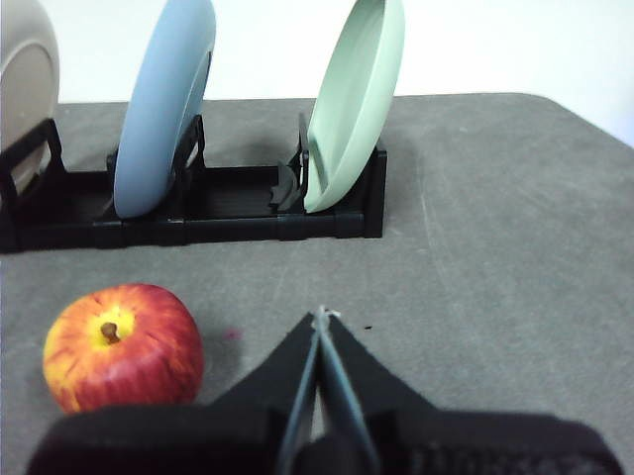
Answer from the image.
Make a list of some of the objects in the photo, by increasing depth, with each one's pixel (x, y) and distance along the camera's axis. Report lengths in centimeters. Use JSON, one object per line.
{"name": "red apple", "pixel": [135, 342], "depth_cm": 20.5}
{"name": "white plate", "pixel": [171, 80], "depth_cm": 29.1}
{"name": "white plate", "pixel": [29, 66], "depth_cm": 34.9}
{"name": "white plate", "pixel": [353, 103], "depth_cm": 41.4}
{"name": "black dish rack", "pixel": [61, 208], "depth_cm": 41.9}

